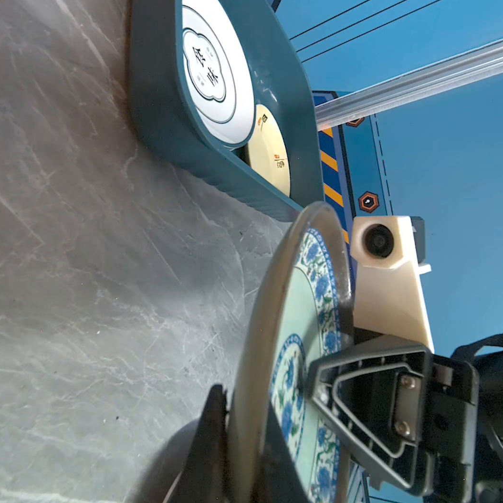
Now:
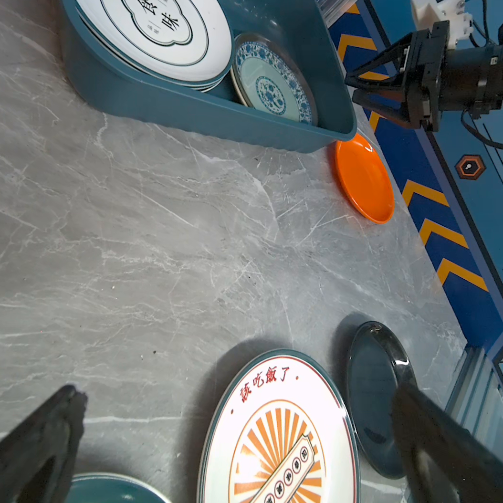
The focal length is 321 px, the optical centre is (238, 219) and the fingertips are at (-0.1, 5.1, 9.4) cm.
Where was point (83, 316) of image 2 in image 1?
[61, 360]
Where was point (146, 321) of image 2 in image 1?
[118, 379]
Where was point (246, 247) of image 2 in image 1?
[217, 319]
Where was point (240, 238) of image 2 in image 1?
[214, 308]
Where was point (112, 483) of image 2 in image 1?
out of view
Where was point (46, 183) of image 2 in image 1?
[67, 197]
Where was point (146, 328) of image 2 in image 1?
[116, 387]
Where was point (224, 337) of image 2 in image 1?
[180, 412]
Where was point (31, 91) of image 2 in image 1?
[80, 96]
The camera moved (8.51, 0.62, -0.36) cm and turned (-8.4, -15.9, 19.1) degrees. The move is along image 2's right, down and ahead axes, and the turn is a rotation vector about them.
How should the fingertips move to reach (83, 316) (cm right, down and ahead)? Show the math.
In image 1: (61, 360)
Lens distortion: small
Without the rotation = (61, 360) rotated by (8.4, 15.9, -19.1) degrees = (208, 327)
Parallax in x = 208 − 83 = 125 px
Pixels from centre = 208 − 238 = -30 px
Depth = (focal length × move right − pixels from centre × move ahead) ÷ parallax = (321 × 8.51 − (-30) × (-0.36)) ÷ 125 = (2731.71 − 10.8) ÷ 125 = 2720.91 ÷ 125 = 21.8 cm
Right of the camera ≈ -10.5 cm
Down from the camera ≈ 6.2 cm
From the fingertips = (right, down, depth) − fingertips = (-10.5, 6.2, 21.8) − (-0.1, 5.1, 9.4) = (-10.4, 1.1, 12.4) cm
Between the fingers? no
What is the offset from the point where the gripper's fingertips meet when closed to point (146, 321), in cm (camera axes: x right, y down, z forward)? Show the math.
In image 1: (118, 379)
Lens distortion: small
Without the rotation = (118, 379) rotated by (8.4, 15.9, -19.1) degrees = (260, 332)
Parallax in x = 260 − 146 = 114 px
Pixels from centre = 260 − 238 = 22 px
Depth = (focal length × move right − pixels from centre × move ahead) ÷ parallax = (321 × 8.51 − 22 × (-0.36)) ÷ 114 = (2731.71 − (-7.92)) ÷ 114 = 2739.63 ÷ 114 = 24.0 cm
Right of the camera ≈ -6.9 cm
Down from the camera ≈ 7.1 cm
From the fingertips = (right, down, depth) − fingertips = (-6.9, 7.1, 24.0) − (-0.1, 5.1, 9.4) = (-6.8, 2.0, 14.6) cm
Between the fingers? no
